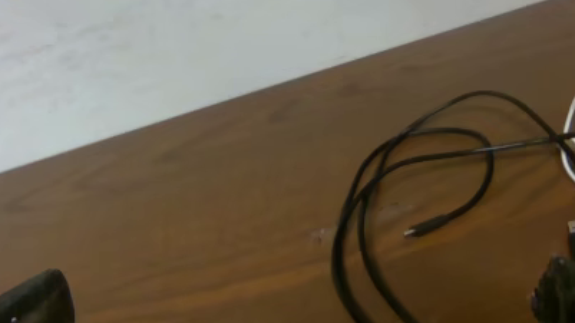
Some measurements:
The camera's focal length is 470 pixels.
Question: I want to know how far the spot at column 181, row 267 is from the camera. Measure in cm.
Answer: Around 37.2 centimetres.

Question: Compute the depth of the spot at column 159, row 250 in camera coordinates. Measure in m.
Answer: It's roughly 0.397 metres from the lens.

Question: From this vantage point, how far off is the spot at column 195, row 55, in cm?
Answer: The spot at column 195, row 55 sits about 58.5 centimetres away.

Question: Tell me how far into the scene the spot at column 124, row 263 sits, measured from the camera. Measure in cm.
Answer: Somewhere near 39.6 centimetres.

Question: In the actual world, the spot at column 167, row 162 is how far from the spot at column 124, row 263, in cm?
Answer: Looks like 15.2 centimetres.

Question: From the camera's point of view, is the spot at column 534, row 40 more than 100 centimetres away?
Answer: No.

